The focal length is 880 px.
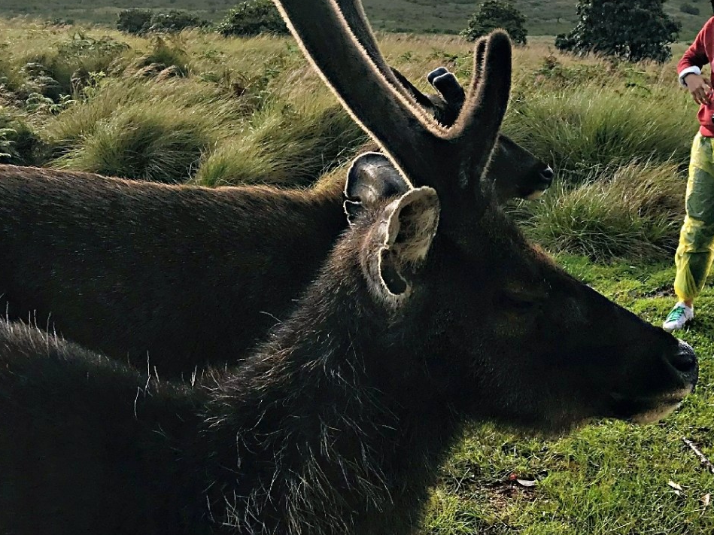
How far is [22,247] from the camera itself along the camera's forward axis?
413cm

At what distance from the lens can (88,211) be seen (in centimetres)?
427

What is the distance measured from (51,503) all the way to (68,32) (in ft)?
60.0

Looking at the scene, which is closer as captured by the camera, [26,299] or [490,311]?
[490,311]

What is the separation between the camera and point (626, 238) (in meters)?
8.79

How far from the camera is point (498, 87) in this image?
2.71 metres

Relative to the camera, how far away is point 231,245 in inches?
173

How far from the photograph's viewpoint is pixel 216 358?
14.1ft

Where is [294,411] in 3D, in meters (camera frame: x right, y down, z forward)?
(-0.17, 0.42, 2.72)

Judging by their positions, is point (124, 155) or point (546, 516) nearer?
point (546, 516)

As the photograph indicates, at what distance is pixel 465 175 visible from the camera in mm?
2781

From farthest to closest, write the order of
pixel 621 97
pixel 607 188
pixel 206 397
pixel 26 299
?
pixel 621 97
pixel 607 188
pixel 26 299
pixel 206 397

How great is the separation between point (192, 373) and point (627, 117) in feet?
28.0

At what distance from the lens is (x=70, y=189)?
4.38 meters

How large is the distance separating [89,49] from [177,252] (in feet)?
38.7

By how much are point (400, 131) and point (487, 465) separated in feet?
8.87

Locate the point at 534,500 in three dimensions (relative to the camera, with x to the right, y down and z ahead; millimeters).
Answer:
(905, 1179, 4475)

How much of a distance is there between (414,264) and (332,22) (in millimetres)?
757

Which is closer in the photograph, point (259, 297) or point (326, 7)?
point (326, 7)

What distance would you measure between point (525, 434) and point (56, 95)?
11923 millimetres

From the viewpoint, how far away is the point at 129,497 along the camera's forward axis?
8.29 feet

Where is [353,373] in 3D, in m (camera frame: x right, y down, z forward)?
(0.00, 0.32, 2.75)

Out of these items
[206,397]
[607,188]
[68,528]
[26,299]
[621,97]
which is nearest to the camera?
[68,528]
